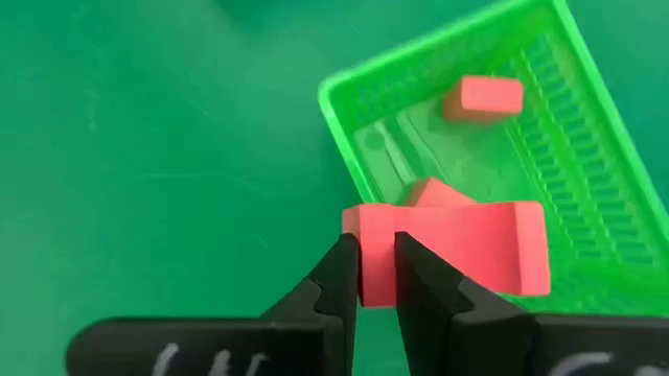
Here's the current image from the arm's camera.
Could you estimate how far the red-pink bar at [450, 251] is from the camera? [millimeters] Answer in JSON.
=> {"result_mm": 115}
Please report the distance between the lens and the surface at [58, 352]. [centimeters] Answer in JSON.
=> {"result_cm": 18.6}
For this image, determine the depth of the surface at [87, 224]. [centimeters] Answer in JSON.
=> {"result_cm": 18.9}
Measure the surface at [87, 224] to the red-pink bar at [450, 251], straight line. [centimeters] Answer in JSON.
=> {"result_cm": 19.4}
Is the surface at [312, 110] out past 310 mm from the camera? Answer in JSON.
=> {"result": false}
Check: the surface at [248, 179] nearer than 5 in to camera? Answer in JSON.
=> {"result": false}
